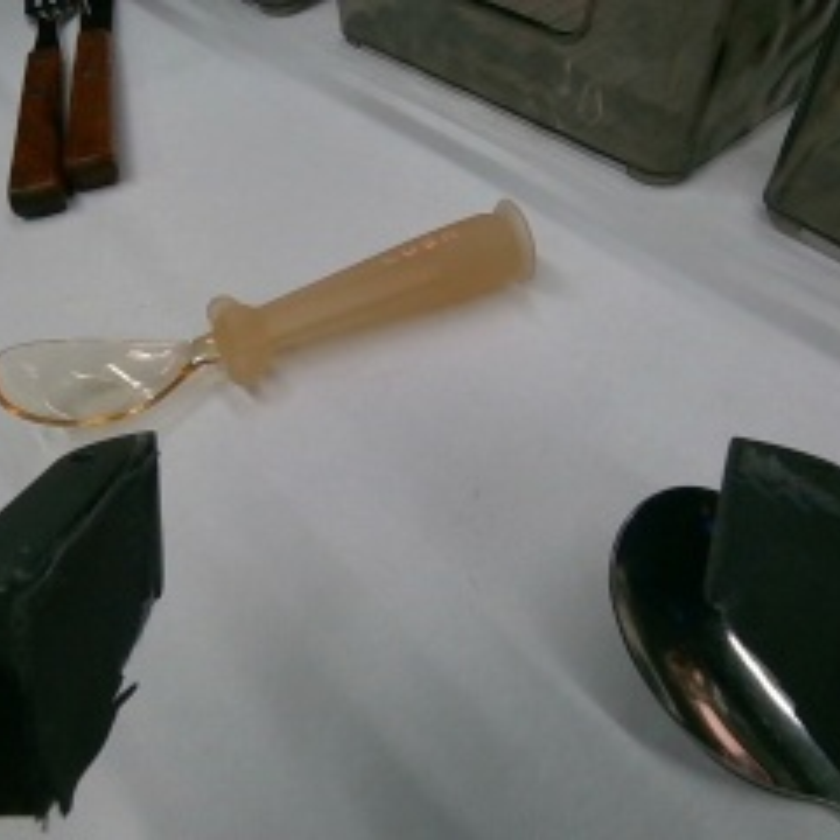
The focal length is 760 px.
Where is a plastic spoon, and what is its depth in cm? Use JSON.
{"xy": [68, 379], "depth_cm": 18.7}
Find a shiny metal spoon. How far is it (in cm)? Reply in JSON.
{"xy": [722, 698], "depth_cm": 11.0}
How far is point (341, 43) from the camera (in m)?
0.284
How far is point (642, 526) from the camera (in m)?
0.126
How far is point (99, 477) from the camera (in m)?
0.079
